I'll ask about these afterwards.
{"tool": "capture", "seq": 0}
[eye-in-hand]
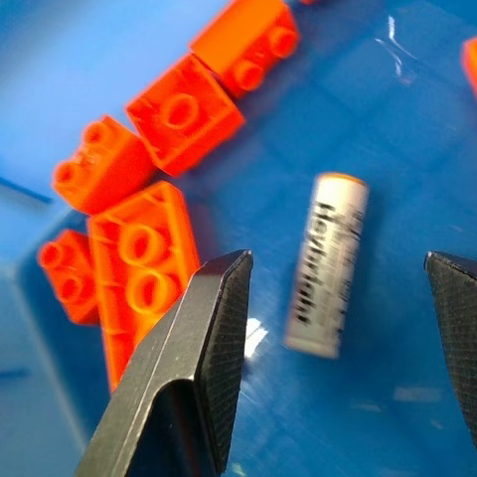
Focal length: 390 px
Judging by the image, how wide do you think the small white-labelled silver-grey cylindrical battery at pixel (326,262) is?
Around 0.016m across.

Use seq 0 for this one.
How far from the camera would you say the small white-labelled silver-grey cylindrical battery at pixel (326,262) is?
0.110m.

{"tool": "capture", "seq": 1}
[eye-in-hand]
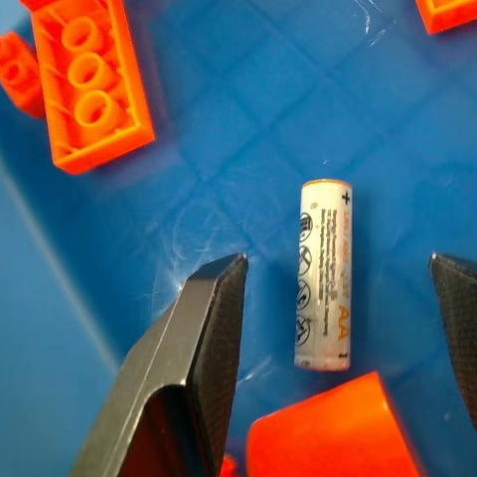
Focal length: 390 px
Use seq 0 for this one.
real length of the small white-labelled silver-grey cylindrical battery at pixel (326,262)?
Estimated 0.052m.

